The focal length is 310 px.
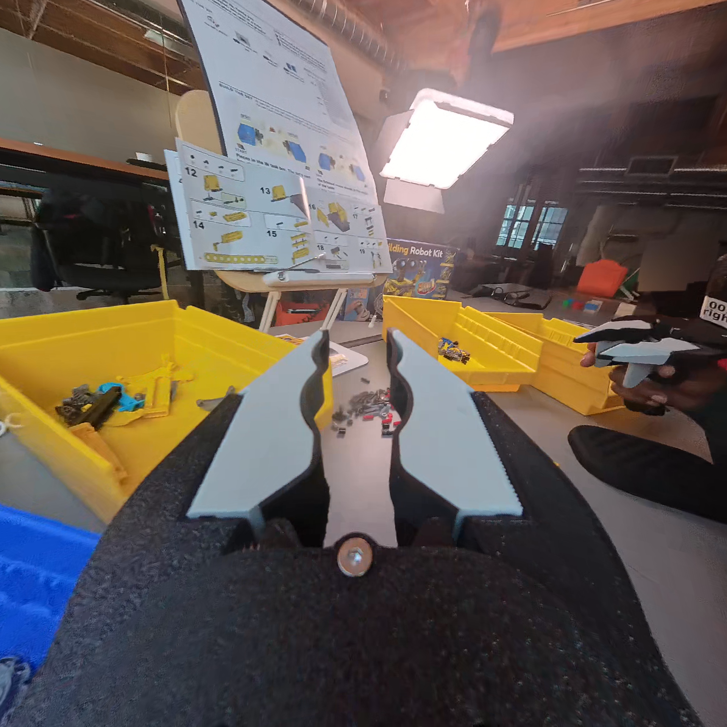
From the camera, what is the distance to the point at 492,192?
4280mm

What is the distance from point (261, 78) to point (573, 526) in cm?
59.2

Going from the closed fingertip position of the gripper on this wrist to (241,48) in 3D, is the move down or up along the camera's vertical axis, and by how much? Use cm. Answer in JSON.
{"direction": "up", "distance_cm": 41.0}

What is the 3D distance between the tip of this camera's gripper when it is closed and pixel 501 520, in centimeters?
10.6

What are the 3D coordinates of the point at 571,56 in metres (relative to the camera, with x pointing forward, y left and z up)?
(3.277, -2.235, 3.301)

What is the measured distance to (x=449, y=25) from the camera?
348.3 cm

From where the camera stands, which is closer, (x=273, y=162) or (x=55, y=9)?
(x=273, y=162)

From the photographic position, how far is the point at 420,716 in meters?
0.037

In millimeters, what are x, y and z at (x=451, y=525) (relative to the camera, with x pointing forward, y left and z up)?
(64, -18, -34)

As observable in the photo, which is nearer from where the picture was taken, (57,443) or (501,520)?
(501,520)

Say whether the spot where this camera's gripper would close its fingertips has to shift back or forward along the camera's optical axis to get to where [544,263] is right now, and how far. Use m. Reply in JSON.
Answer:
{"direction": "forward", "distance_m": 4.357}

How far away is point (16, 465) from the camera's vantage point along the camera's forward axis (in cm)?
27.3

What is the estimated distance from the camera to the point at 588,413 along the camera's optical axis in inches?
20.27

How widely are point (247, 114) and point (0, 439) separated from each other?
0.454 m

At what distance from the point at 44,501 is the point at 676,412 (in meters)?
0.931

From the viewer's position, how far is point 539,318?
0.778 metres

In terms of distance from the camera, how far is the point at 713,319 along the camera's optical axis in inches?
13.90

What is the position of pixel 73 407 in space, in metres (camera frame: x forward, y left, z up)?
(0.330, 0.313, -0.048)

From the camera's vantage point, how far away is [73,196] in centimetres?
181.0

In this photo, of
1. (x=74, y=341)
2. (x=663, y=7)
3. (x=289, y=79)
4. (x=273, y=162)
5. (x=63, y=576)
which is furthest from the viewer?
(x=663, y=7)

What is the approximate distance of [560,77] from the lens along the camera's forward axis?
11.116ft

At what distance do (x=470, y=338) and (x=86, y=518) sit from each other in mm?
691

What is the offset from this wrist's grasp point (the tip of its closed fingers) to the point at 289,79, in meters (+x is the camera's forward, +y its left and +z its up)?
(0.312, 0.113, 0.418)

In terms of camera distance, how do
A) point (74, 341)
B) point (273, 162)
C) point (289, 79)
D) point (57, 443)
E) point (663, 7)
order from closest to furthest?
point (57, 443)
point (74, 341)
point (273, 162)
point (289, 79)
point (663, 7)

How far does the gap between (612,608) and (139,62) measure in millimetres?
5543

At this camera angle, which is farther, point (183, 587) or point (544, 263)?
point (544, 263)

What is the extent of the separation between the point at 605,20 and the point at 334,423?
4595mm
